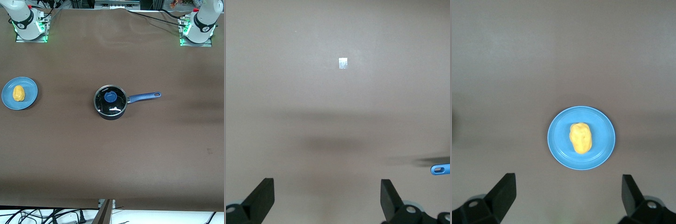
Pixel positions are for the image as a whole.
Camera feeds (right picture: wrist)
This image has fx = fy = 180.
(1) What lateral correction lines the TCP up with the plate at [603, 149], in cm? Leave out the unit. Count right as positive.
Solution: +7.6
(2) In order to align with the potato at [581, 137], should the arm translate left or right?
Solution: right
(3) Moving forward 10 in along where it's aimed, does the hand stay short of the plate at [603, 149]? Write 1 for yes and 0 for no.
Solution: 1
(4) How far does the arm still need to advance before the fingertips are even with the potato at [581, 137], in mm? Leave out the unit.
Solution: 326
